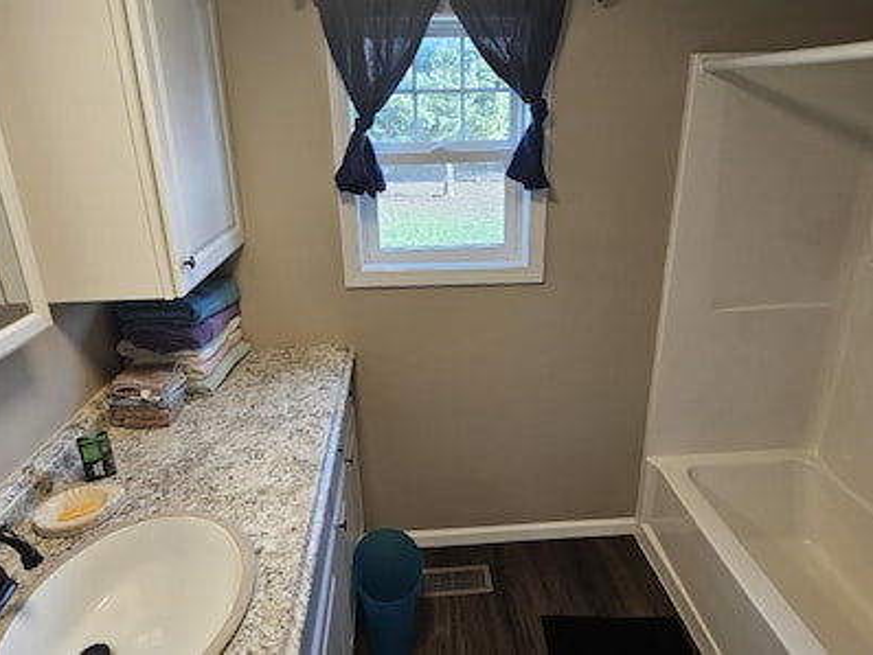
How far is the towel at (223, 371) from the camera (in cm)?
174.4
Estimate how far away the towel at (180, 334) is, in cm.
165.9
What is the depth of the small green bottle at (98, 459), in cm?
131.2
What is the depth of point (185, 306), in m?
1.652
